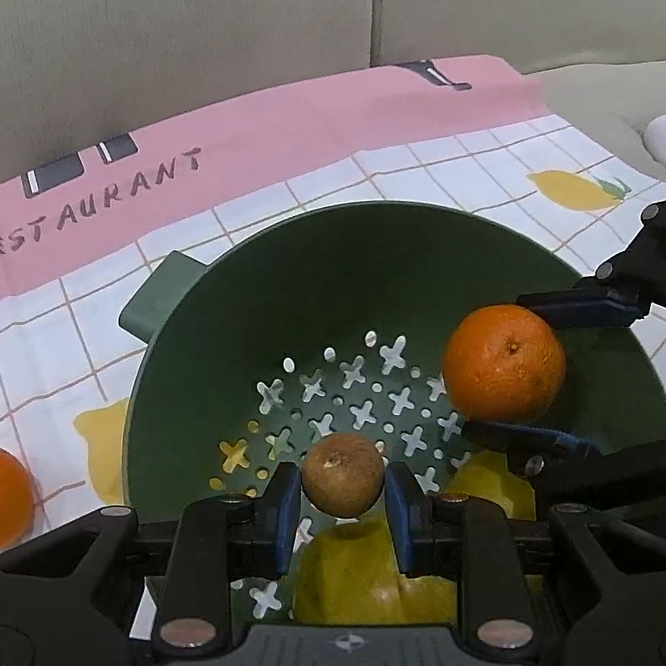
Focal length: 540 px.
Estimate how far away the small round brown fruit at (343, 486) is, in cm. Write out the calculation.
True span ~ 2.5 cm
Edge pixels: (343, 432), (343, 519)
Span in pixels = 519 - 432 = 87 px
Distance = focal length * true span / span in pixels = 540 * 2.5 / 87 = 15.5 cm
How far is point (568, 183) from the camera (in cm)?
37.6
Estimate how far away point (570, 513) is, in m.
0.10
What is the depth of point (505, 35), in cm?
48.3
